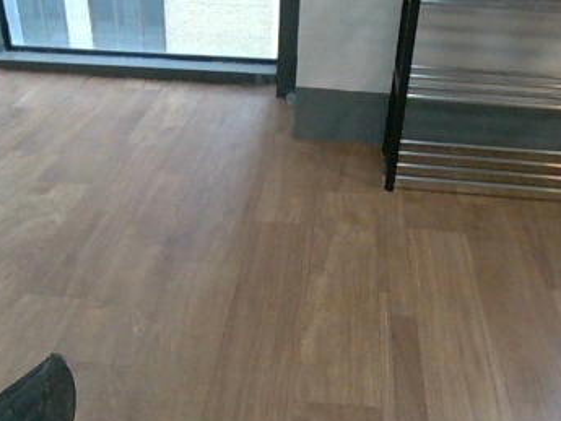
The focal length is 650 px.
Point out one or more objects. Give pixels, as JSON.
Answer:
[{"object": "shoe rack", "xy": [537, 88]}]

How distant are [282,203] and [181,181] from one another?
206 millimetres

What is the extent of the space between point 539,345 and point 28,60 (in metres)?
1.50

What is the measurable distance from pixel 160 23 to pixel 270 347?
122.8 cm

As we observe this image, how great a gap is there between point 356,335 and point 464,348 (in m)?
0.14

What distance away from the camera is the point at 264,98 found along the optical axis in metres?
1.63

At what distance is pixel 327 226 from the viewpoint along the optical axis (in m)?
1.10

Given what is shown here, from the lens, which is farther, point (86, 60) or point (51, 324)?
point (86, 60)

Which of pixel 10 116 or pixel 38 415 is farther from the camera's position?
pixel 10 116

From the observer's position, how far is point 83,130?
141.6 centimetres

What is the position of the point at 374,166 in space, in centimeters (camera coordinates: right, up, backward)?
(18.8, 8.7, -131.0)

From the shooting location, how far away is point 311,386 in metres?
0.78

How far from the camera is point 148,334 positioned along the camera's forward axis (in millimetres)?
847

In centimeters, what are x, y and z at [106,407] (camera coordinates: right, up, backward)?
(-20.1, -22.7, -73.6)

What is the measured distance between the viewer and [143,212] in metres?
1.12

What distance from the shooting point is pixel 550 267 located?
102.3cm

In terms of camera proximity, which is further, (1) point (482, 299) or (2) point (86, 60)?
(2) point (86, 60)

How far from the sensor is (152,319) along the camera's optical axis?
873mm
